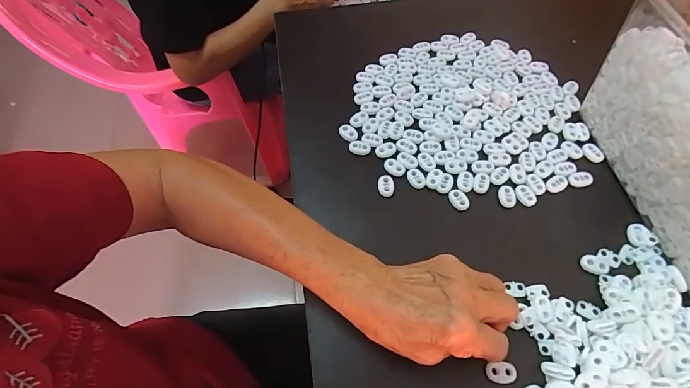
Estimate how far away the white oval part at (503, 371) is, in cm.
28.6
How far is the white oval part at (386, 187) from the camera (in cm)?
36.5
